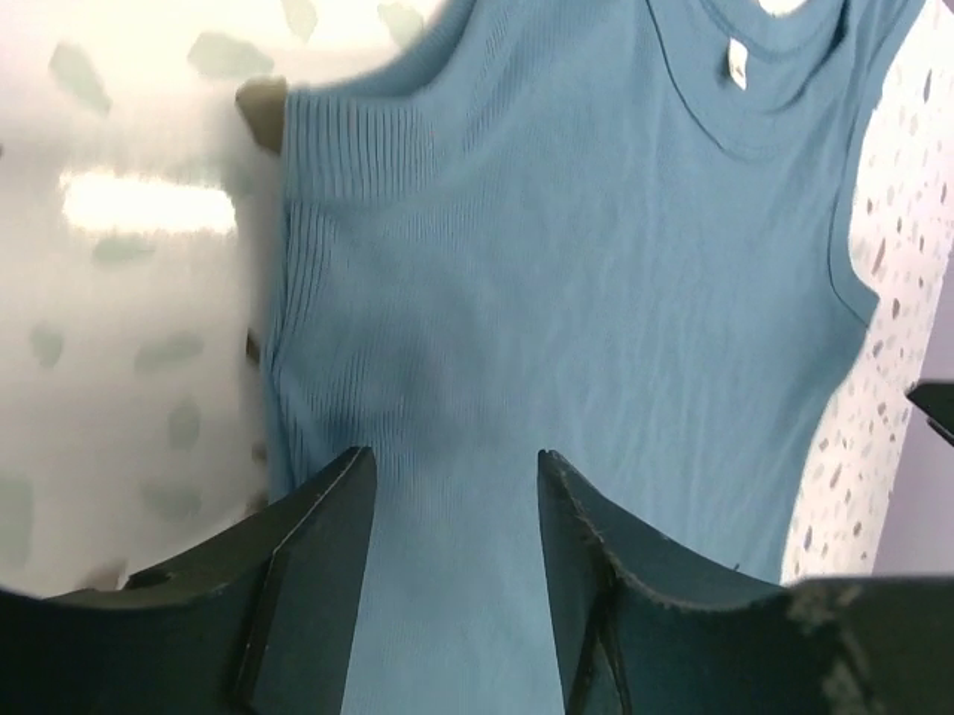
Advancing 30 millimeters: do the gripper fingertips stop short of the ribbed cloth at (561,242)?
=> Yep
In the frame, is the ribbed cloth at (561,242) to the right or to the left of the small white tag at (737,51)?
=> Left
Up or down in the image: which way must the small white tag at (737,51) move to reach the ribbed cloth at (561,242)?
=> Down
